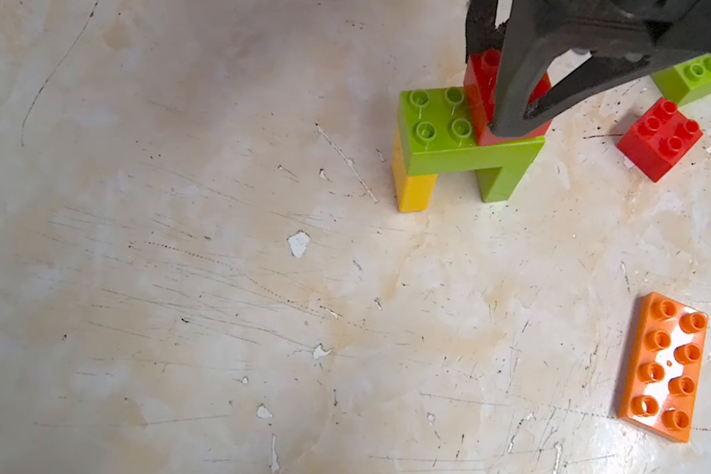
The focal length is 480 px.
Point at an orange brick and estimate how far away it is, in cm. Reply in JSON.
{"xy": [671, 328], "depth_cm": 24.7}
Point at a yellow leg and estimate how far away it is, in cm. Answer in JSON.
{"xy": [414, 185], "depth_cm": 23.8}
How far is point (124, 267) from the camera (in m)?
0.243
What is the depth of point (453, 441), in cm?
22.8
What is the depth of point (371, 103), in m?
0.286
